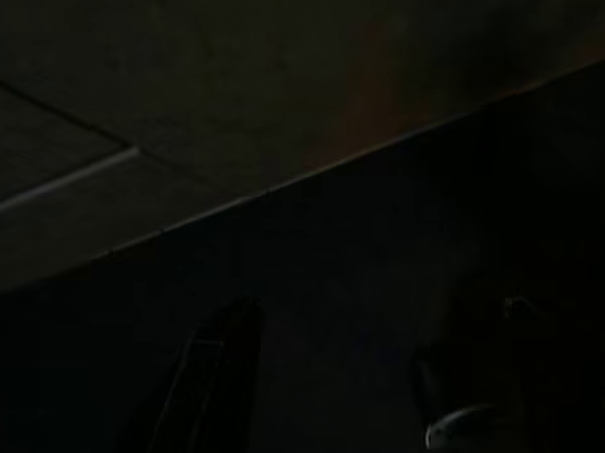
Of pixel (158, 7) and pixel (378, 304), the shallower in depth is pixel (158, 7).
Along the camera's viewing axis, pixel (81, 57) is 10 inches out.
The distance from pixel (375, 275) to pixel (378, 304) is 1 inch.
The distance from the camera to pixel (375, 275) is 19 inches.
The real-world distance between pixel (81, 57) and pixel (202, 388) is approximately 8 inches.
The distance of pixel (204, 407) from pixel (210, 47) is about 8 inches.
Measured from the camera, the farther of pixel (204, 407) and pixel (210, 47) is pixel (210, 47).
